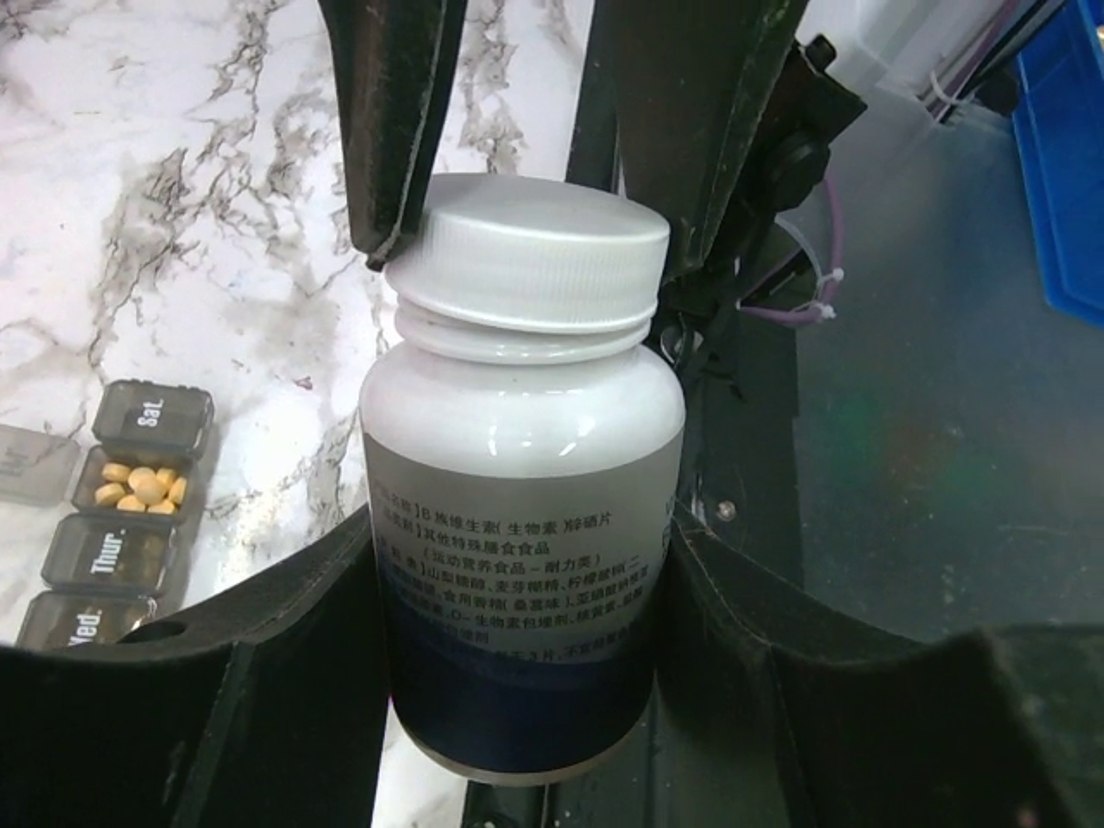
Input: longest dimension the pill bottle
I need it in meters.
Output: 0.094 m
Input: How far from the white cap at (520, 254) is the pill bottle at (523, 421)? I need it in meters.
Output: 0.021 m
Input: Width of the pill bottle please. I need it in meters.
Output: 0.044 m
Input: How far away does the white cap sit from the point where this was shot? I need it in meters.
Output: 0.079 m
Input: The pill bottle is how far from the camera? I need it in meters.
Output: 0.086 m
